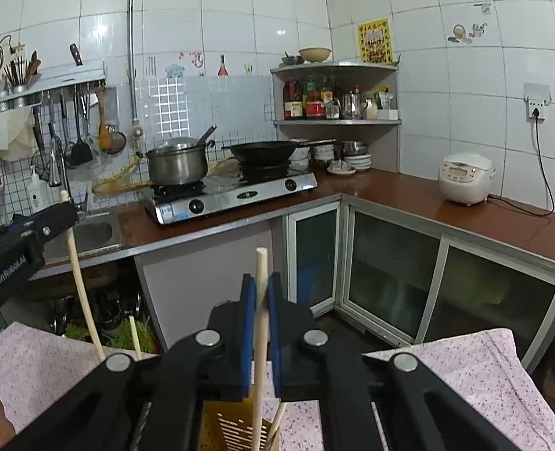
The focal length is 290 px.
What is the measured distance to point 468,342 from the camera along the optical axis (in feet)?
1.373

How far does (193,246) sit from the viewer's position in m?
1.032

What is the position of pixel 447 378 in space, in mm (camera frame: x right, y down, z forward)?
(271, 247, 359)

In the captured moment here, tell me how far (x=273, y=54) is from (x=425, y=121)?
3.202 feet

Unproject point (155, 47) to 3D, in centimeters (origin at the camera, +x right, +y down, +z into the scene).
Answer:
(-59.8, -87.7, 115.9)

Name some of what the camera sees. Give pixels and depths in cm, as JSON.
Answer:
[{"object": "pink floral cloth", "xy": [472, 373], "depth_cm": 35.5}, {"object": "amber slotted utensil holder", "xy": [233, 439], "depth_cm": 25.3}]

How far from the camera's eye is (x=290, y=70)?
4.959ft

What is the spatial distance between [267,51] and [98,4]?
1.015 m

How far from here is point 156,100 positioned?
1.252 metres

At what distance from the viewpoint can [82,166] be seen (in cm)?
110.2

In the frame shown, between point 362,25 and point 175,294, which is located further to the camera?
point 362,25

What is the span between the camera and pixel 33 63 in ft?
2.564

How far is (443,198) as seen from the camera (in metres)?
1.169

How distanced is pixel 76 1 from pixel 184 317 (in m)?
1.581

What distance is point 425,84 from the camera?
1.310 metres

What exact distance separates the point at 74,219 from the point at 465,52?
1641mm

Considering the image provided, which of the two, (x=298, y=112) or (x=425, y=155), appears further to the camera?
(x=298, y=112)

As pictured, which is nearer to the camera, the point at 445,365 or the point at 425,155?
the point at 445,365
